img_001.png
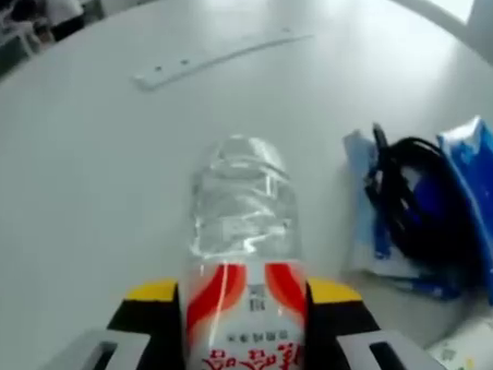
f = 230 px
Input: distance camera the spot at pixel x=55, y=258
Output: 12.2 cm.
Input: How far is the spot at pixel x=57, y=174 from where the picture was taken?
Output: 16.2 cm.
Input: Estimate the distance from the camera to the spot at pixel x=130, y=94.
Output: 22.3 cm.
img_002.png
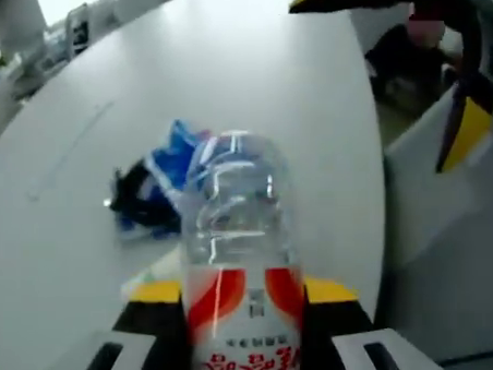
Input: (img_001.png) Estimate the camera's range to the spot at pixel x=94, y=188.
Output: 15.6 cm.
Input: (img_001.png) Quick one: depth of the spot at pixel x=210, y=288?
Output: 7.3 cm.
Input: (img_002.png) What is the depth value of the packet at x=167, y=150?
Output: 27.1 cm.
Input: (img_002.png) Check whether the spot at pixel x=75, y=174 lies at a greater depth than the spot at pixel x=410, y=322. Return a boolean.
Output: True
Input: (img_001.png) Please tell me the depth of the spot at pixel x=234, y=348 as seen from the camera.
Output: 6.2 cm.
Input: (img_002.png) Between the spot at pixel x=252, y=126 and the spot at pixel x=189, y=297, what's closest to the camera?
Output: The spot at pixel x=189, y=297.
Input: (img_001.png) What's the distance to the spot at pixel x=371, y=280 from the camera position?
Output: 12.2 cm.
